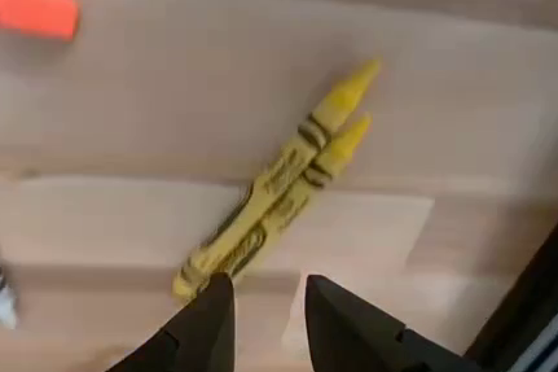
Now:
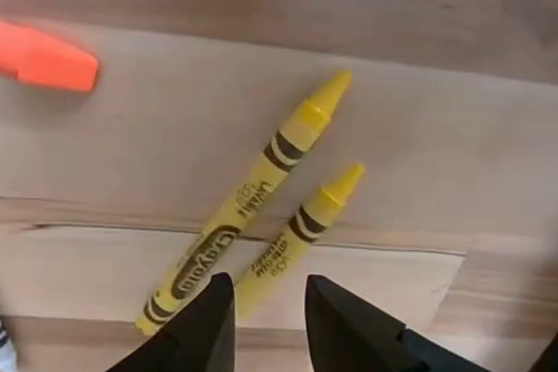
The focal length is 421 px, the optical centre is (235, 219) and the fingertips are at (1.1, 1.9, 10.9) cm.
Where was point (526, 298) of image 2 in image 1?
[492, 238]
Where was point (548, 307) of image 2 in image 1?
[513, 247]
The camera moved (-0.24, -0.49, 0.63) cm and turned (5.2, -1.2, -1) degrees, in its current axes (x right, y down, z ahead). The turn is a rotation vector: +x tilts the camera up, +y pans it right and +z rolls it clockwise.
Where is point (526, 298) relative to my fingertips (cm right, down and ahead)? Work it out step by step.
In image 1: (492, 238)
Lens distortion: small
Corrected for the turn = (492, 238) rotated by (-5.2, 1.2, 1) degrees = (506, 282)
Disparity in x = 506 − 526 = -20 px
Pixels from centre = 506 − 235 = 271 px
Depth = (focal length × move right − pixels from centre × move ahead) / disparity = (421 × (-0.24) − 271 × 0.63) / (-20) = (-101.04 − 170.73) / (-20) = -271.77 / (-20) = 13.6 cm
Right of the camera = (x − centre x) × depth / focal length = (526 − 235) × 13.6 / 421 = 9.4 cm
Down from the camera = (y − centre y) × depth / focal length = (298 − 219) × 13.6 / 421 = 2.6 cm
From the fingertips = (right, down, depth) − fingertips = (9.4, 2.6, 13.6) − (1.1, 1.9, 10.9) = (8.3, 0.7, 2.7) cm
Would closing now pinch that exact spot? no
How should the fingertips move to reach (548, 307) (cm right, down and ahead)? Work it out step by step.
In image 1: (513, 247)
Lens distortion: small
Corrected for the turn = (513, 247) rotated by (-5.2, 1.2, 1) degrees = (528, 291)
Disparity in x = 528 − 548 = -20 px
Pixels from centre = 528 − 235 = 293 px
Depth = (focal length × move right − pixels from centre × move ahead) / disparity = (421 × (-0.24) − 293 × 0.63) / (-20) = (-101.04 − 184.59) / (-20) = -285.63 / (-20) = 14.3 cm
Right of the camera ≈ 10.8 cm
Down from the camera ≈ 3.0 cm
From the fingertips = (right, down, depth) − fingertips = (10.8, 3.0, 14.3) − (1.1, 1.9, 10.9) = (9.7, 1.1, 3.4) cm
Would closing now pinch that exact spot? no
